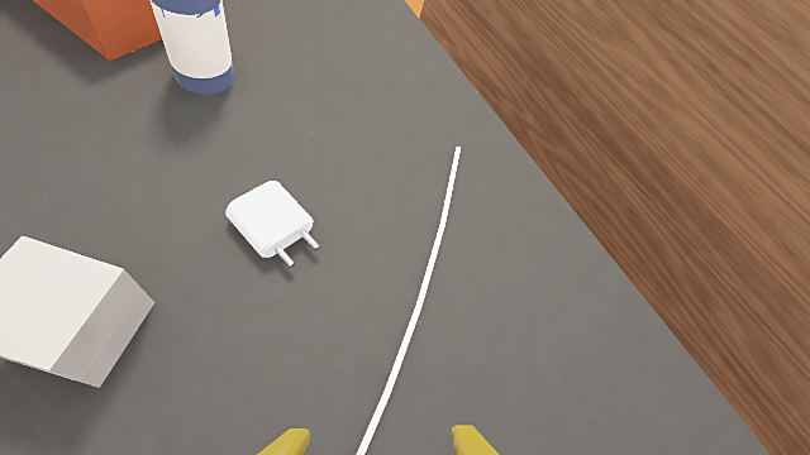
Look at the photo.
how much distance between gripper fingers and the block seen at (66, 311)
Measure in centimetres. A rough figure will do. The distance from the fingertips to the block seen at (66, 311) is 14 cm.
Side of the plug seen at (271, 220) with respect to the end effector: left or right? With the gripper as reference, the plug seen at (271, 220) sits to the left.
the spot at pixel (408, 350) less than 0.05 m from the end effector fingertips No.
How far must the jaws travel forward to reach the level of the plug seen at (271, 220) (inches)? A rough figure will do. Projected onto the approach axis, the distance from the fingertips to the plug seen at (271, 220) comes to 4 in.
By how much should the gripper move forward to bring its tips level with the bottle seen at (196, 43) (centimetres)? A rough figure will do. Depth-wise, along the approach, the bottle seen at (196, 43) lies in front of the fingers by 13 cm.
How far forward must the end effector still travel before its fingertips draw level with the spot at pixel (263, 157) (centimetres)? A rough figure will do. Counting only the direction the gripper points, the spot at pixel (263, 157) is ahead of the jaw tips by 15 cm.
